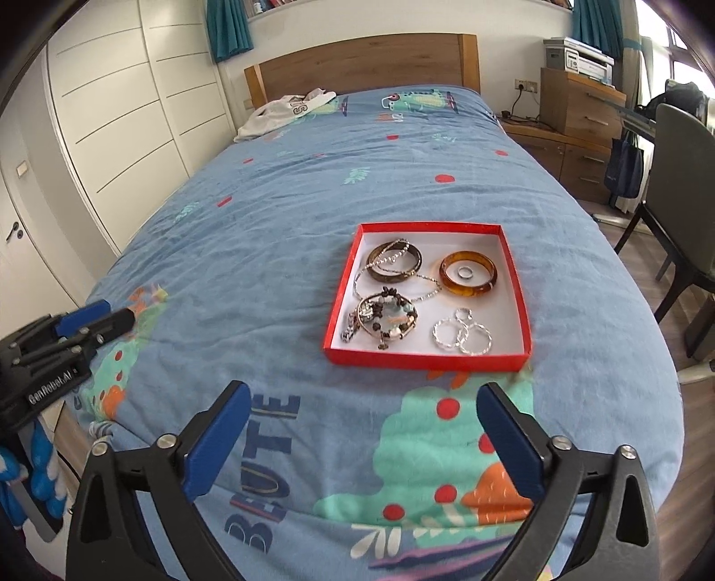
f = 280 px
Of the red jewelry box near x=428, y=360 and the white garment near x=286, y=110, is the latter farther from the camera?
Yes.

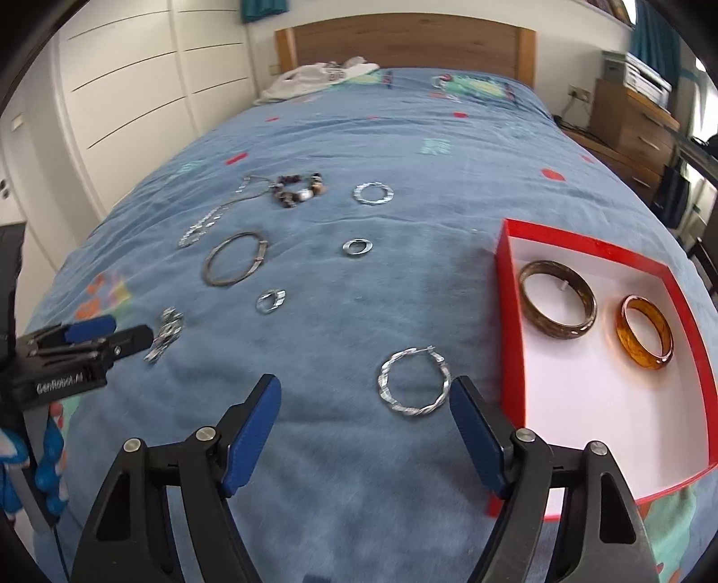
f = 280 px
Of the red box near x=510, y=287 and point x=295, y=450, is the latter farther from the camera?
No.

